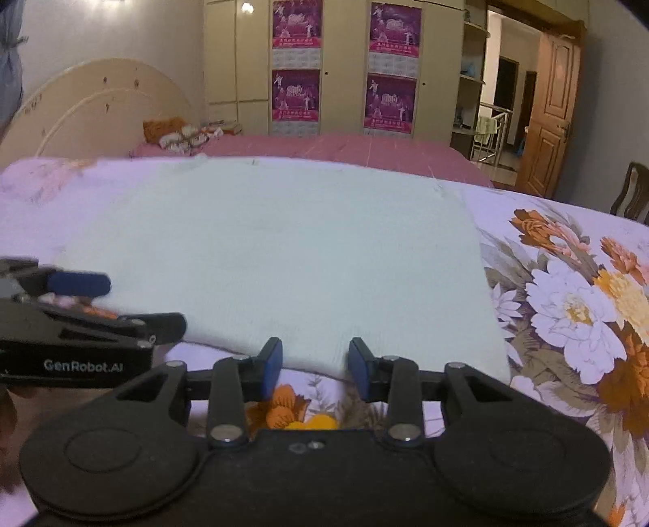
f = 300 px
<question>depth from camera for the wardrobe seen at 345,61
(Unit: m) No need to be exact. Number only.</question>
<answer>1.9</answer>
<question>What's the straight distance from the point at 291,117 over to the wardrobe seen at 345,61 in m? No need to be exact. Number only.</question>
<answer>0.6</answer>
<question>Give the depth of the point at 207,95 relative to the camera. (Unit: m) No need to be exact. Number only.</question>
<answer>2.1</answer>
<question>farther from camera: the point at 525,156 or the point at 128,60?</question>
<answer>point at 525,156</answer>
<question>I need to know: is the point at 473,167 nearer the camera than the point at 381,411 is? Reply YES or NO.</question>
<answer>NO</answer>
